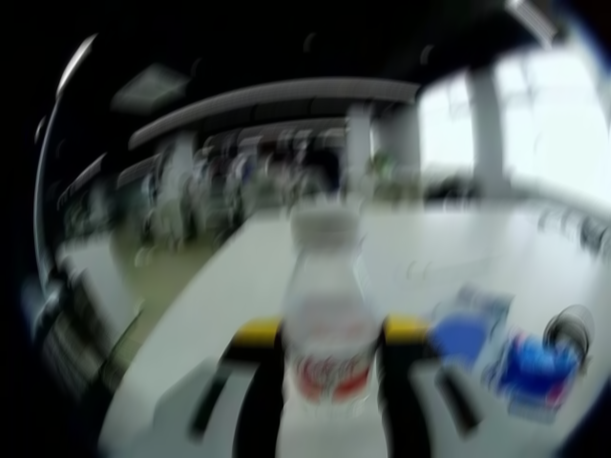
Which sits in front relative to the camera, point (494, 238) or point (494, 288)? point (494, 288)
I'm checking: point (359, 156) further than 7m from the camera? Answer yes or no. No.
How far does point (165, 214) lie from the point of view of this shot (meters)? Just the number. 2.47
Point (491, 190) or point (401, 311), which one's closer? point (401, 311)
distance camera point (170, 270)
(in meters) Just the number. 1.97
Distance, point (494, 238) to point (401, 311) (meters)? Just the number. 0.49
